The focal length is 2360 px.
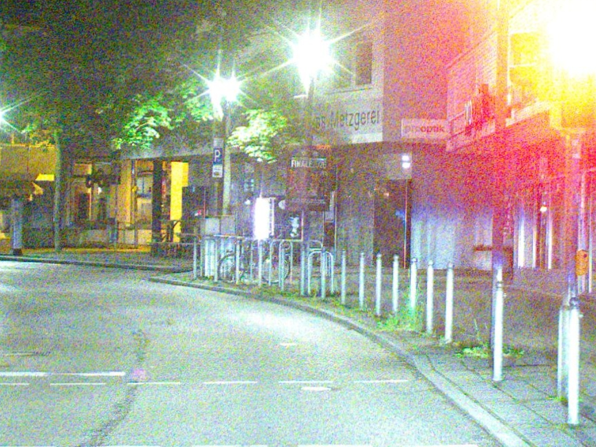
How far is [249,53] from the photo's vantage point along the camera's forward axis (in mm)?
60162

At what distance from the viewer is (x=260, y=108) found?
63079 millimetres

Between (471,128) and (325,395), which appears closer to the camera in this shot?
(325,395)

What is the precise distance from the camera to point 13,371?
2330cm

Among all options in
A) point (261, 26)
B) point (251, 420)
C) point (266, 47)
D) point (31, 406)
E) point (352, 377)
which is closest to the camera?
point (251, 420)

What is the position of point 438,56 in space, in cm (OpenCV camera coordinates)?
(363, -429, 6084)

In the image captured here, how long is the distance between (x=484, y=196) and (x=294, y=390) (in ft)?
135

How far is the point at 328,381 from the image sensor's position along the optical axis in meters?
22.1

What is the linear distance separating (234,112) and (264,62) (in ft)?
32.0

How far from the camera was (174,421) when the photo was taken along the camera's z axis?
17.9m

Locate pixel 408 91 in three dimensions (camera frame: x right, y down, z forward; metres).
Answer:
(2.84, -3.36, 60.51)

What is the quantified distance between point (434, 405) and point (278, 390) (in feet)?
6.56

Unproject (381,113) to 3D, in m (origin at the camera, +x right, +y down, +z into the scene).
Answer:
(2.20, -2.84, 61.62)

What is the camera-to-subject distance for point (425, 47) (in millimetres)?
60663

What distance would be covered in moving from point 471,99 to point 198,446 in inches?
1464

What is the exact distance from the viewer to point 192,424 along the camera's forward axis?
17.7 m

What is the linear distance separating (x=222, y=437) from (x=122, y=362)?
8.21 metres

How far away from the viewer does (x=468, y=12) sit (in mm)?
61128

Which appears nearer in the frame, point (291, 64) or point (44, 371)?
point (44, 371)

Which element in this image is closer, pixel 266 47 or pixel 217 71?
pixel 217 71

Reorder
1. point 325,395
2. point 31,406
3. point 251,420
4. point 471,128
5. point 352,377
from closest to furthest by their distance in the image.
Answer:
point 251,420
point 31,406
point 325,395
point 352,377
point 471,128

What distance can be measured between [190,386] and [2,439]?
16.8 ft

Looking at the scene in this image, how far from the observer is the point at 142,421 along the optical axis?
1782 centimetres
